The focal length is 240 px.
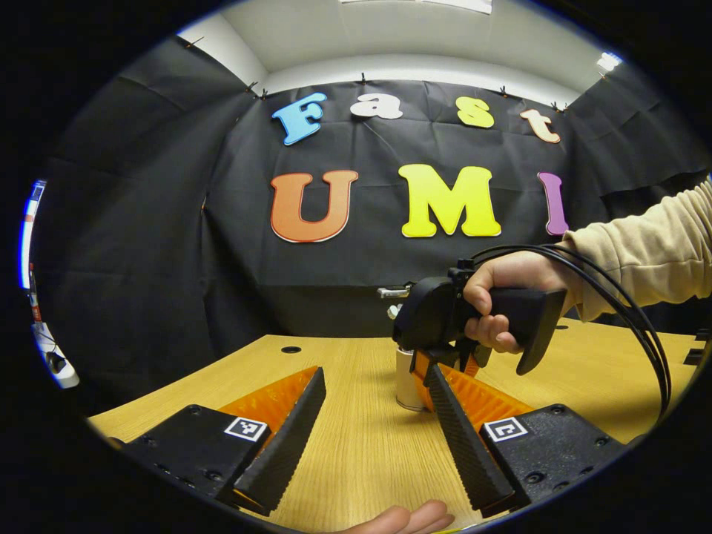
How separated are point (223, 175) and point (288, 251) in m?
0.43

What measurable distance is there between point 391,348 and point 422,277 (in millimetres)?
278

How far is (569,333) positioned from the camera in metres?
0.45

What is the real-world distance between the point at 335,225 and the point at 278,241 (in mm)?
193

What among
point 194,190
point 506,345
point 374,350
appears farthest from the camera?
point 194,190

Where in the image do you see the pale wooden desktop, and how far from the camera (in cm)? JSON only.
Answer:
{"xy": [371, 446], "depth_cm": 18.9}

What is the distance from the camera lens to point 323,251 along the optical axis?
72.0cm

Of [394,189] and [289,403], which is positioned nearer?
[289,403]

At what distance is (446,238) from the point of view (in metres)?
0.72

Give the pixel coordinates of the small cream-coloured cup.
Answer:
(407, 380)

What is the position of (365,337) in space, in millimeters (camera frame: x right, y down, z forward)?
(25, 247, 700)

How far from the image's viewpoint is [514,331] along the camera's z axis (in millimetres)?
140

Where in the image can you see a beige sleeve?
[653, 253]

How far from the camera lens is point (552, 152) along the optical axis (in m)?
0.71

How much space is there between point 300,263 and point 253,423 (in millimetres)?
665

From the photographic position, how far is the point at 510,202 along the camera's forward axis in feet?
2.31

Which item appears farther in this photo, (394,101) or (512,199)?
(394,101)

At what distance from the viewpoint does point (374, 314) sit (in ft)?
2.29

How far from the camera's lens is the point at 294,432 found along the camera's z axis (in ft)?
0.25

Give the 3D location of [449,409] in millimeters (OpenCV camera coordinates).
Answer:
(43, 78, 86)
